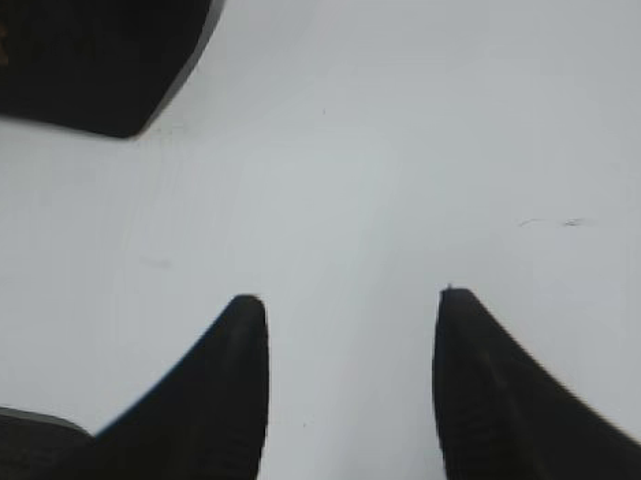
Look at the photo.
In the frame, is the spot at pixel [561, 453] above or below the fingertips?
Below.
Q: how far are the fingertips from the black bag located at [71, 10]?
0.336 metres.
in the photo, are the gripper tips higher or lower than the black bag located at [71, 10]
Lower.
